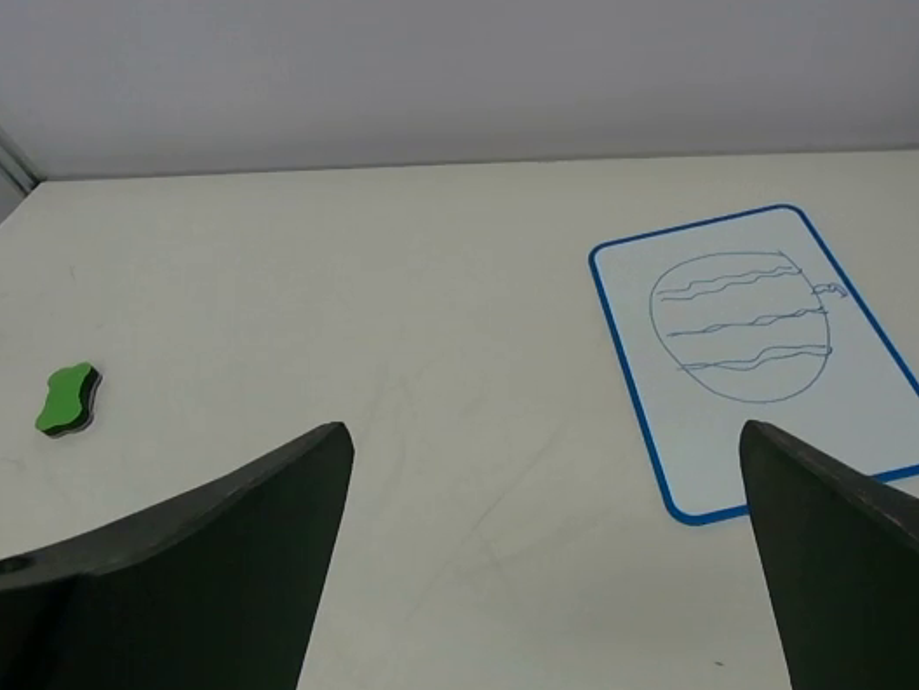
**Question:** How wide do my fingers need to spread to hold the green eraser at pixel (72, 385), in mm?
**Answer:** Around 43 millimeters, I'd say.

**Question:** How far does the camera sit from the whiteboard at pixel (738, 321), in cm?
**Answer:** Roughly 58.3 centimeters.

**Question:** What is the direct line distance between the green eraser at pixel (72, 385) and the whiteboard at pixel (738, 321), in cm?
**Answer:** Looks like 60.8 centimeters.

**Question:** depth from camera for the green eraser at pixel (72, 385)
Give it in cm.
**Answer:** Maybe 62.2 centimeters.

